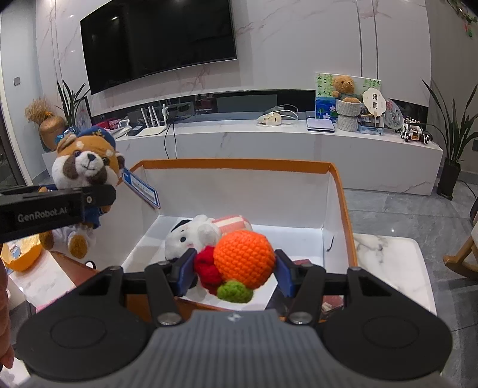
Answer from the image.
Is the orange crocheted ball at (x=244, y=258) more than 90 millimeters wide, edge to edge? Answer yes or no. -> no
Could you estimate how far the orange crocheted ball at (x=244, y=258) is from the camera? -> Somewhere near 118 millimeters.
